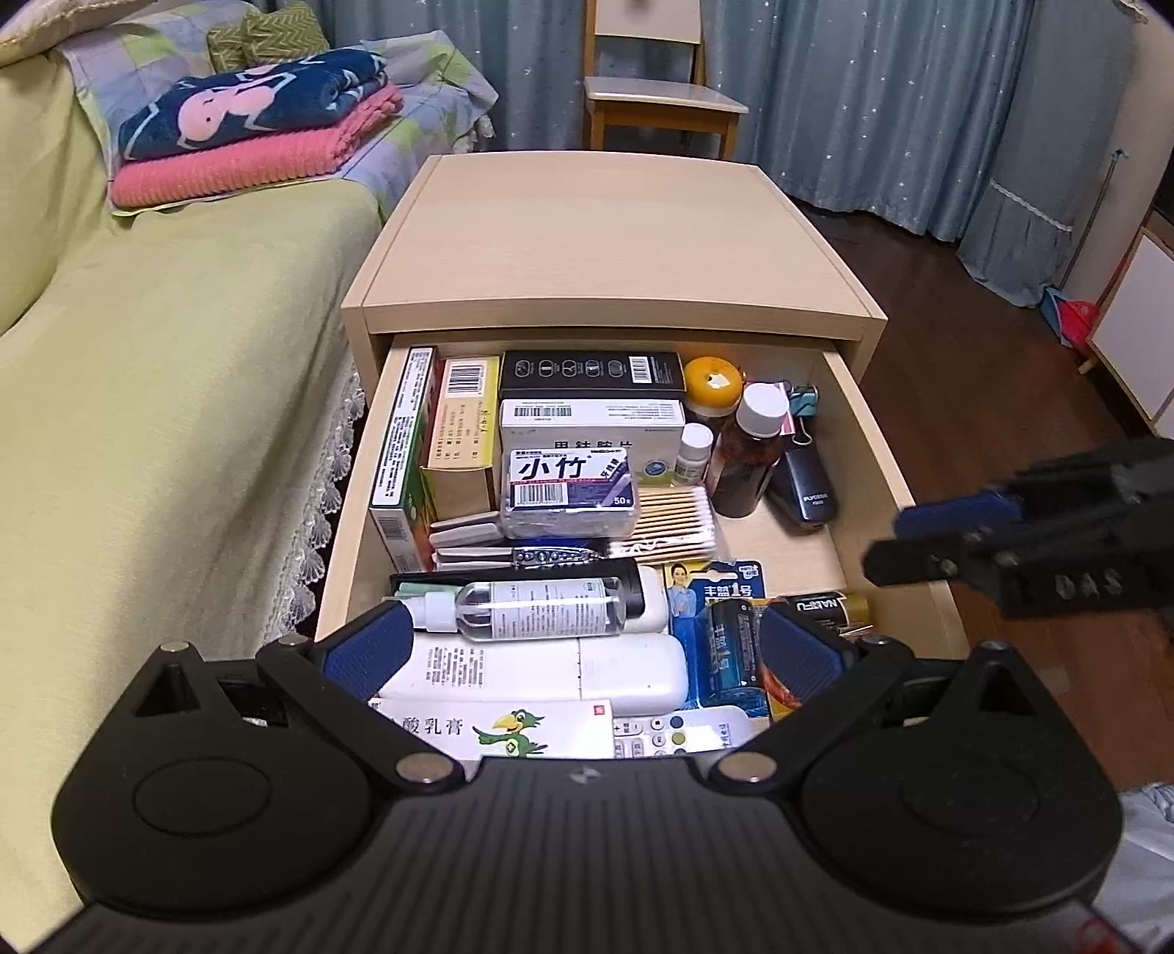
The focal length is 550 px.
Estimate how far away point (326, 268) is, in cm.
63.0
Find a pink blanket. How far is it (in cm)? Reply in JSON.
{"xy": [279, 157], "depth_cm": 69.5}
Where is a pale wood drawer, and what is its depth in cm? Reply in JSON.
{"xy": [862, 468], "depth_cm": 35.1}
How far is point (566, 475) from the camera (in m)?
0.353
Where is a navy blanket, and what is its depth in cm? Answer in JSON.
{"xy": [315, 91], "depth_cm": 66.1}
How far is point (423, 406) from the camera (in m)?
0.354
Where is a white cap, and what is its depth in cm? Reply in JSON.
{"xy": [764, 405], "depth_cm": 33.8}
